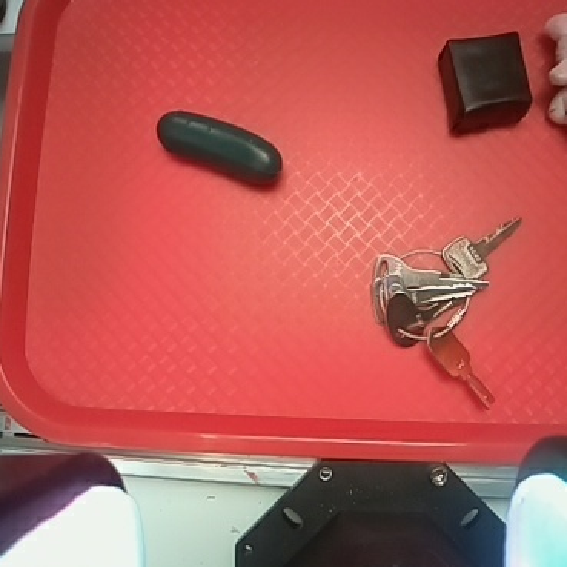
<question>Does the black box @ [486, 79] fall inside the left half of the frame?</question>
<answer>no</answer>
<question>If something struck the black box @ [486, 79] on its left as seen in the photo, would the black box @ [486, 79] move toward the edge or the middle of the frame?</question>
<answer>the edge</answer>
